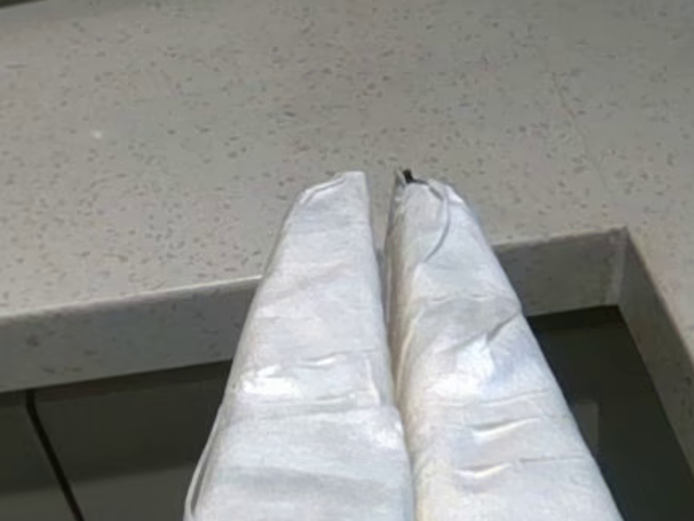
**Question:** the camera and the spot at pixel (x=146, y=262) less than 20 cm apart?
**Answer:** no

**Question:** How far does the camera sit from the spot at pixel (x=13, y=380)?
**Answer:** 36.4 cm

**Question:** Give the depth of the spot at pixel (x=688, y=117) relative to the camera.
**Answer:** 38.9 cm

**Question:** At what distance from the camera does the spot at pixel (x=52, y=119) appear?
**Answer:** 42.2 cm

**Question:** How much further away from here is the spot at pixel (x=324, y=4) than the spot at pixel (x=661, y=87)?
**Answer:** 6.4 cm

